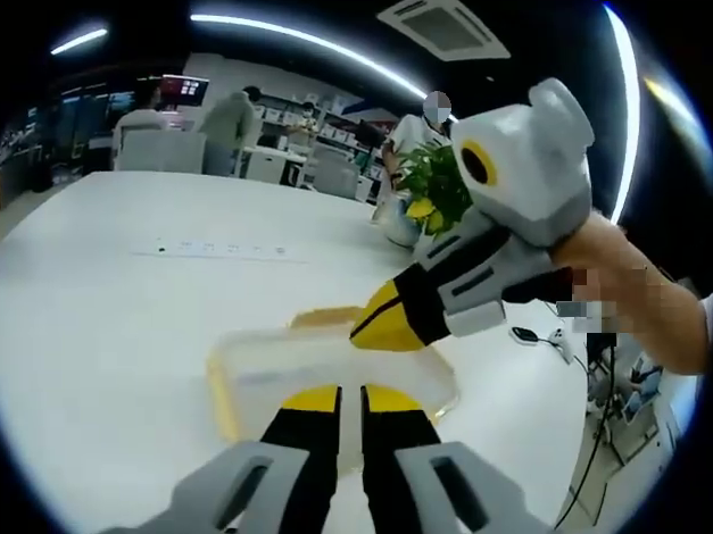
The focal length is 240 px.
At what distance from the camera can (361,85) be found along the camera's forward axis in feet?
14.090

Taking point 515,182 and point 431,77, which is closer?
point 515,182

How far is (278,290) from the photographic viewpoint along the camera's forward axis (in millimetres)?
317

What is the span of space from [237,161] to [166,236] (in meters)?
2.353

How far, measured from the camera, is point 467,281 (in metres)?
0.123

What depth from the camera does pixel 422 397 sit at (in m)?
0.228

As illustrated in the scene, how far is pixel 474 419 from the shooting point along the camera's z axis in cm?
21.8

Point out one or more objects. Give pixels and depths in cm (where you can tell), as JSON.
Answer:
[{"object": "yellow latch", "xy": [324, 318]}, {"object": "potted green plant", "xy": [445, 194], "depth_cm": 47.9}, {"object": "clear plastic container", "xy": [290, 363]}, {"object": "white table", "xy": [106, 310]}]

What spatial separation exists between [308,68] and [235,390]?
5.705 metres

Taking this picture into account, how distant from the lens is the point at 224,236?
1.278ft

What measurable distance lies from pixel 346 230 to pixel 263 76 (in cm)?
522.7

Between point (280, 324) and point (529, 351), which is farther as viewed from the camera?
point (529, 351)

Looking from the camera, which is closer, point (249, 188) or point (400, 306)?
point (400, 306)

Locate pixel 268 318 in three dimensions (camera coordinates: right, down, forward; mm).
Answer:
(-102, 60, 263)

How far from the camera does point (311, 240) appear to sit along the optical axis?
507mm

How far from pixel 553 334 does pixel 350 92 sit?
5989 millimetres

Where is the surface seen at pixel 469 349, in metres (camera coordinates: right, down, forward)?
(0.186, 0.134, 0.348)

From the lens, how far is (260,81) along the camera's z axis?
141.71 inches
